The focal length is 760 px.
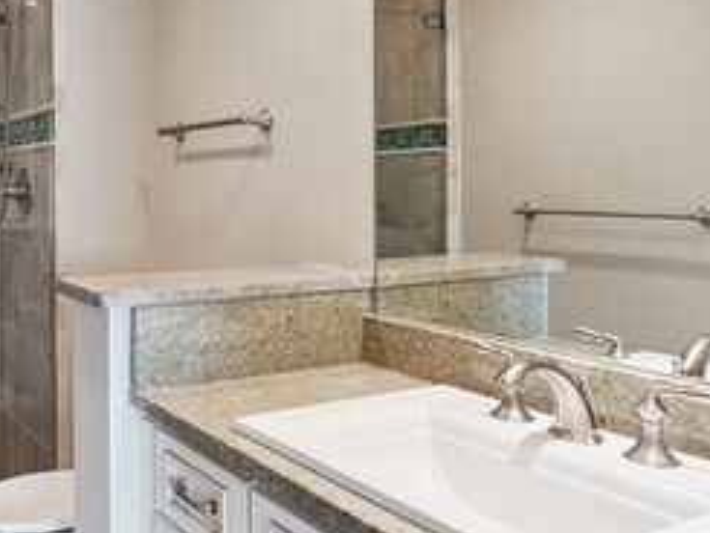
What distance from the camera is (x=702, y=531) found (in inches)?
40.7

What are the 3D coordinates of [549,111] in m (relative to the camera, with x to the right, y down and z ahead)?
(0.33, -0.30, 1.57)

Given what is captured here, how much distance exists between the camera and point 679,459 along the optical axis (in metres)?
1.27

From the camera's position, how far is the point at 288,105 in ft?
6.64

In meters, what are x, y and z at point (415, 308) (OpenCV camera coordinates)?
(0.11, 0.08, 1.78)

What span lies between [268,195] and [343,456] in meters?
1.07

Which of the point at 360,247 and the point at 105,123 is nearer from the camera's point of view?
the point at 360,247

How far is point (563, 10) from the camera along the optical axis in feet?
5.01

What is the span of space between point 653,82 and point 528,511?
709mm

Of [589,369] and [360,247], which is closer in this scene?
[589,369]

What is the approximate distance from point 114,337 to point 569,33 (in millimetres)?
1005

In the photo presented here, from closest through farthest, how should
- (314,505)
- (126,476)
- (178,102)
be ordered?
1. (314,505)
2. (126,476)
3. (178,102)

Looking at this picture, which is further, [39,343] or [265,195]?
[39,343]

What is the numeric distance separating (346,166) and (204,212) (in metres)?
0.64

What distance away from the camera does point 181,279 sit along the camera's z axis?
1574 mm

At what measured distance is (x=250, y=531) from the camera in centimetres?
120

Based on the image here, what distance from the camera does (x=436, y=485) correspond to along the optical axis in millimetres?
1393

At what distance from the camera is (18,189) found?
2.71 metres

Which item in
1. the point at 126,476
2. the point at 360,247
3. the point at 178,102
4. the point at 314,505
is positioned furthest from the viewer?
the point at 178,102

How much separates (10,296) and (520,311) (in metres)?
2.06

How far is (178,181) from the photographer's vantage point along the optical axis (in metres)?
2.46

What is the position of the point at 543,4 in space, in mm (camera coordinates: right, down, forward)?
(330, -500, 1556)

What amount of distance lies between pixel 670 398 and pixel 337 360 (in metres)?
0.65
